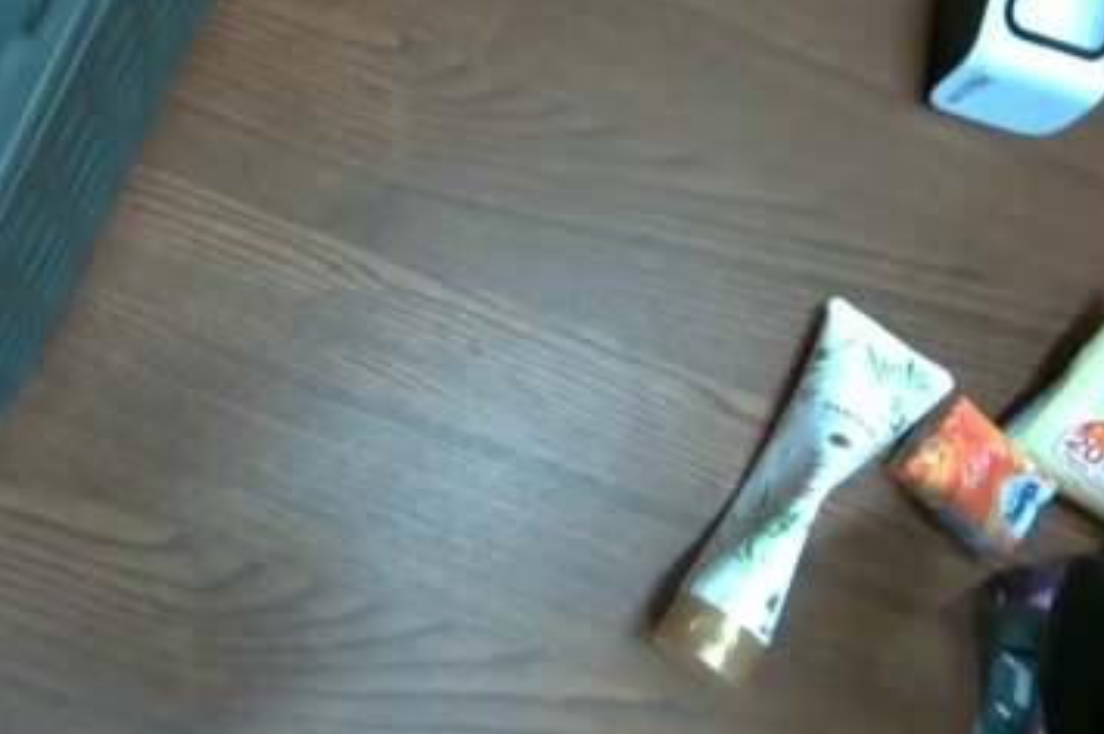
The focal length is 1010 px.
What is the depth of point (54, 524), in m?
0.469
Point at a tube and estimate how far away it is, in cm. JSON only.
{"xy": [875, 387], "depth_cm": 53.2}
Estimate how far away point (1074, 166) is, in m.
0.635
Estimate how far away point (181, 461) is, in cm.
48.7
